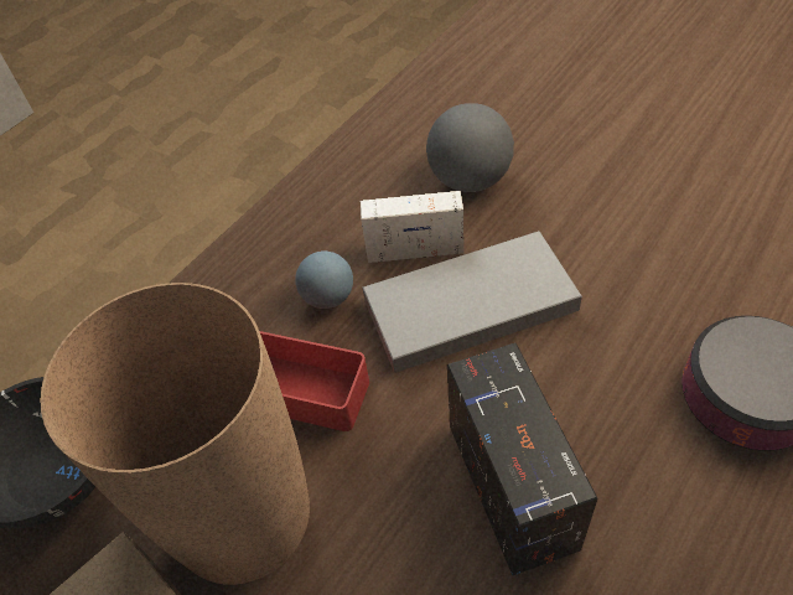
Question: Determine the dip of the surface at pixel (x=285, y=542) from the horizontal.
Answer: ~85 degrees

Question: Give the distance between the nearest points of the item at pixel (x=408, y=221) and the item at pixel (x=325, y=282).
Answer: ~1 inch

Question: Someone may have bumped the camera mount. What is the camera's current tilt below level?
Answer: ~52 degrees

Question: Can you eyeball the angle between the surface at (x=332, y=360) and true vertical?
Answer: ~0 degrees

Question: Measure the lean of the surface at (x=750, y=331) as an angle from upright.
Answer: ~90 degrees

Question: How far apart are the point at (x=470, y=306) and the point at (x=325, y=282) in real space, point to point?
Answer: ~4 inches

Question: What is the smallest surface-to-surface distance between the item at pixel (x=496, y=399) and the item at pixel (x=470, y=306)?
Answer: ~2 inches

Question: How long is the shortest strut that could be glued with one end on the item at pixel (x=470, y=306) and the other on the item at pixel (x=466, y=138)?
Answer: ~2 inches

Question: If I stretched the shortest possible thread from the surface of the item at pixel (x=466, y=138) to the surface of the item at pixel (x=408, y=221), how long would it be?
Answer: ~1 inch

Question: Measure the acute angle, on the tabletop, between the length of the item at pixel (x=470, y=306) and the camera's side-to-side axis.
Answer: ~19 degrees

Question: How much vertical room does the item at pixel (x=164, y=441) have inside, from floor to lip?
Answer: ~6 inches

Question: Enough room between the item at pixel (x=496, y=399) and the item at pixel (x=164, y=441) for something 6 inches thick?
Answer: no

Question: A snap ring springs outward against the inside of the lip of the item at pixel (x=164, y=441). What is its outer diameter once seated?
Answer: ~4 inches

